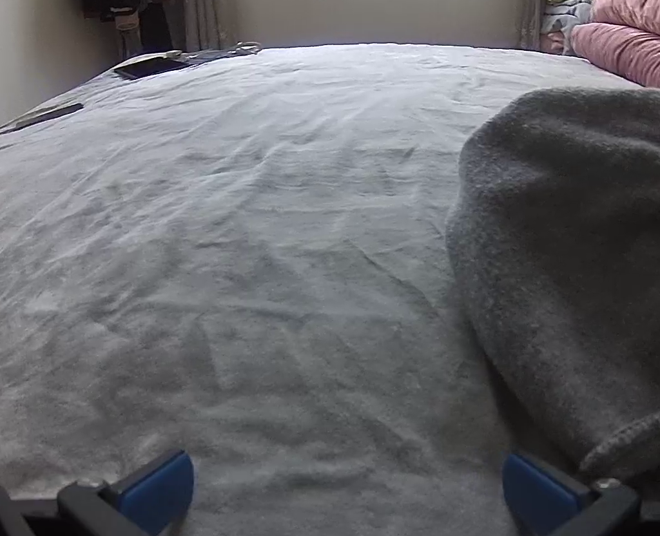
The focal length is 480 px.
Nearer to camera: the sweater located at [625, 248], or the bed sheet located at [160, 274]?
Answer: Going with the sweater.
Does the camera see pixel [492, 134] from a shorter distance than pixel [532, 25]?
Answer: Yep
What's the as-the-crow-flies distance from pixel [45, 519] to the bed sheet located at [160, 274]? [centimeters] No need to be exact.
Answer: They're about 18 centimetres apart.
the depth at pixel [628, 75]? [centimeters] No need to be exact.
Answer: Maybe 96 centimetres.
